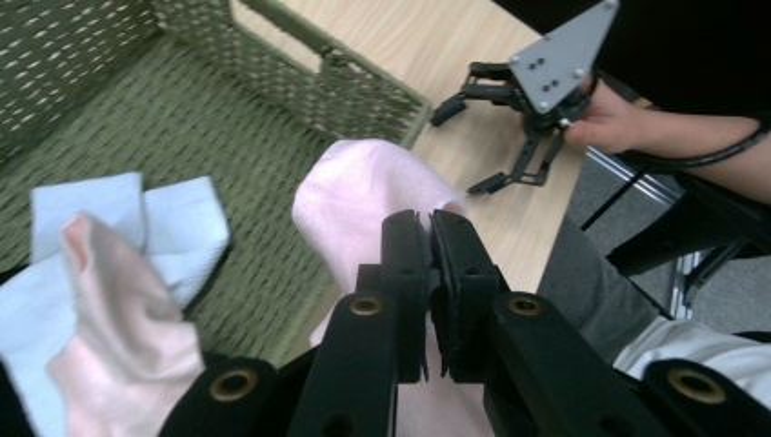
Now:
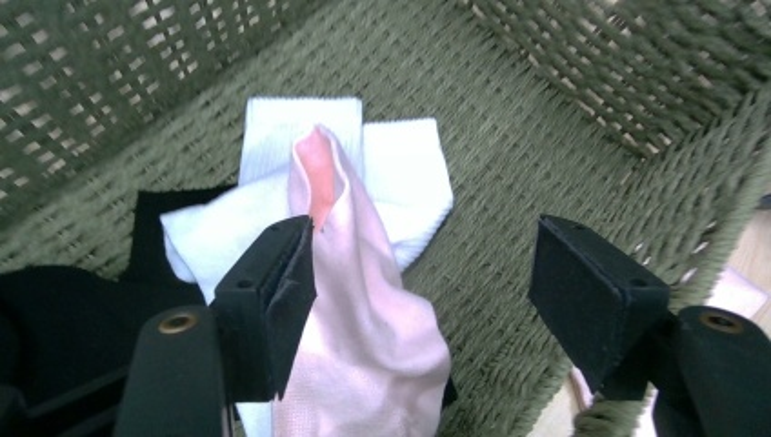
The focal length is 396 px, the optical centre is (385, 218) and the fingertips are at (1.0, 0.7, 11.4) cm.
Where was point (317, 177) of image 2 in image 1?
[80, 254]
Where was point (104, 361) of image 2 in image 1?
out of view
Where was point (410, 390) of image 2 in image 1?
[179, 389]
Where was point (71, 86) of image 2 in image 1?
out of view
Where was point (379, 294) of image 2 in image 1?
[143, 329]
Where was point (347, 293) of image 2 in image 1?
[104, 336]
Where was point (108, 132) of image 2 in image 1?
out of view
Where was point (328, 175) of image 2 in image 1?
[86, 252]
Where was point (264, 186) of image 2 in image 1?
[50, 263]
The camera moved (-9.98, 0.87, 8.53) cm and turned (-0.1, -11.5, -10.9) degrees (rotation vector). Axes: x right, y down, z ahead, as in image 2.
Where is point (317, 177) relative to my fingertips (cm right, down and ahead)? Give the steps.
Match in image 1: (80, 254)
Lens distortion: small
Without the rotation = (80, 254) rotated by (0.1, 11.5, 10.9) degrees = (190, 205)
Disparity in x = 190 - 317 = -127 px
Pixels from centre = 190 - 385 = -195 px
Depth = (focal length * move right - pixels from centre * move ahead) / disparity = (396 * (-9.98) - (-195) * 8.53) / (-127) = (-3952.08 - (-1663.35)) / (-127) = -2288.73 / (-127) = 18.0 cm
Right of the camera = (x - centre x) * depth / focal length = (317 - 385) * 18.0 / 396 = -3.1 cm
Down from the camera = (y - centre y) * depth / focal length = (177 - 218) * 18.0 / 396 = -1.9 cm
Offset = (right, down, depth) - fingertips = (-3.1, -1.9, 18.0) - (1.0, 0.7, 11.4) = (-4.1, -2.6, 6.6) cm
Between the fingers? no
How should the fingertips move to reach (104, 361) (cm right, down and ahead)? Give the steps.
Match in image 1: out of view, so can't triangulate
Depth: about 18.3 cm
Right of the camera: about -13.2 cm
Down from the camera: about 6.7 cm
Offset = (right, down, depth) - fingertips = (-13.2, 6.7, 18.3) - (1.0, 0.7, 11.4) = (-14.2, 6.0, 6.9) cm
Between the fingers? no
